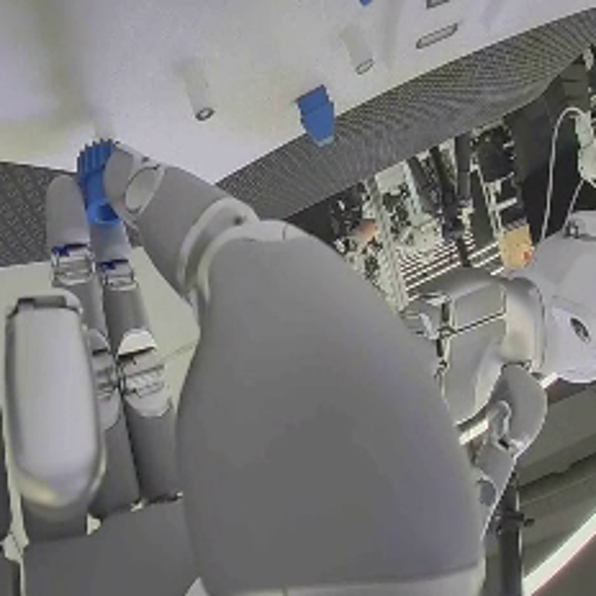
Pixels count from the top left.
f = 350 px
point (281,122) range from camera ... 22.1 cm
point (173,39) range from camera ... 10.2 cm
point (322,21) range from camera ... 13.3 cm
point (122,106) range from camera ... 12.2 cm
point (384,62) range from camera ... 19.3 cm
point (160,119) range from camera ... 14.8 cm
